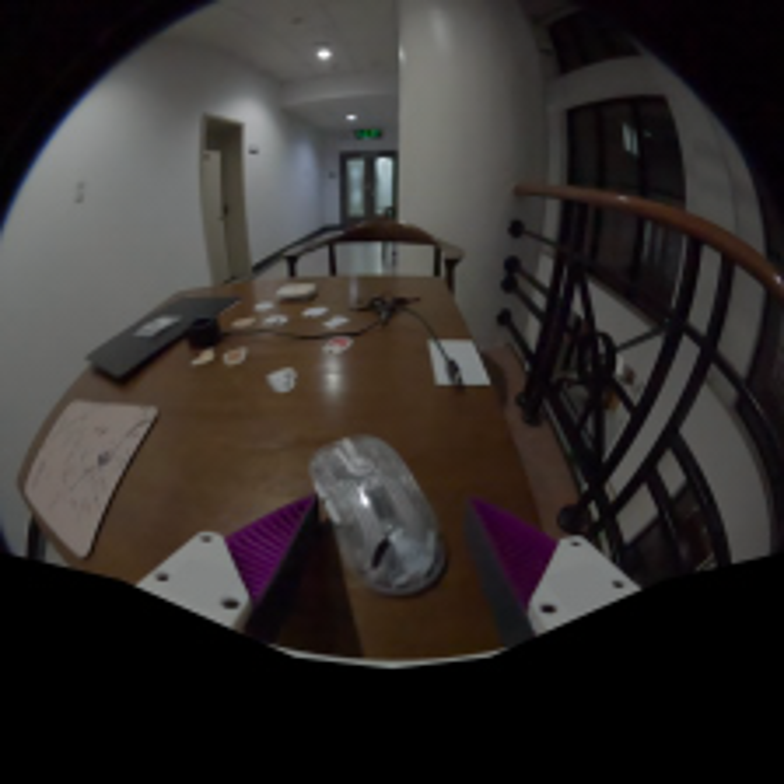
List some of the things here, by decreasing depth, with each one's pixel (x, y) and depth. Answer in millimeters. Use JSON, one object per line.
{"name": "wooden chair", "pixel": [446, 257], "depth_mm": 884}
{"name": "white paper sheet", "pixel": [460, 351], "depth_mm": 385}
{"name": "small sticker", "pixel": [239, 355], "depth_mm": 376}
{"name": "small sticker", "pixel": [285, 379], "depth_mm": 329}

